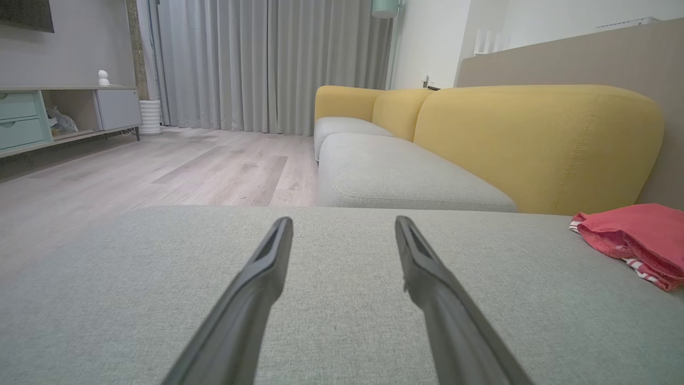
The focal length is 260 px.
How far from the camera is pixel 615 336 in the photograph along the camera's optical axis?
237 mm

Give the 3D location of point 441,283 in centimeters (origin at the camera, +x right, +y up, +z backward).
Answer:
(2.7, -2.2, -7.2)

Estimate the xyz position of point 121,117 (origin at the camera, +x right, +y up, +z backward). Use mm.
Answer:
(-1902, 741, -2181)

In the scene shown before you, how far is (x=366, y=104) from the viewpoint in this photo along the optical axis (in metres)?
2.713

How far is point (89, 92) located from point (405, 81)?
2761 mm

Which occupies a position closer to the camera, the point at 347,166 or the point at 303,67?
the point at 347,166

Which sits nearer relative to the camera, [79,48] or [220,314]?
[220,314]

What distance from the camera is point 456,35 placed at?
176.2 cm

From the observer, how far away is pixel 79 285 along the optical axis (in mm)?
251

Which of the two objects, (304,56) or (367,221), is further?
(304,56)

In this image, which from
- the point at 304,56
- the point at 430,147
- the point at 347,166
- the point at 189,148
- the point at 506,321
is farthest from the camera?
the point at 304,56

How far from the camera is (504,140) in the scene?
0.886 metres

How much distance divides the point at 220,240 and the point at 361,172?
51.7 centimetres

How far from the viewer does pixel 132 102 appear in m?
2.288

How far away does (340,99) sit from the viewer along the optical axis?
8.951 ft

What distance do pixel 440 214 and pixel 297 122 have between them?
3361 millimetres

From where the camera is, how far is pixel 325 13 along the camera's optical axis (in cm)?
311.7

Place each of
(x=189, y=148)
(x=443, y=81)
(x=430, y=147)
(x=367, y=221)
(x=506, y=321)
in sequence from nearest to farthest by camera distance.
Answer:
(x=506, y=321) < (x=367, y=221) < (x=430, y=147) < (x=443, y=81) < (x=189, y=148)

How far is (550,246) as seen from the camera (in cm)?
38.8

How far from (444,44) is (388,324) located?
2251 millimetres

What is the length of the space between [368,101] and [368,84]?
0.925m

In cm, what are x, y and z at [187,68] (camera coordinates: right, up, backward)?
(-192.5, 169.5, -319.2)

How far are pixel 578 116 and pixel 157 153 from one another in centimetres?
259.9
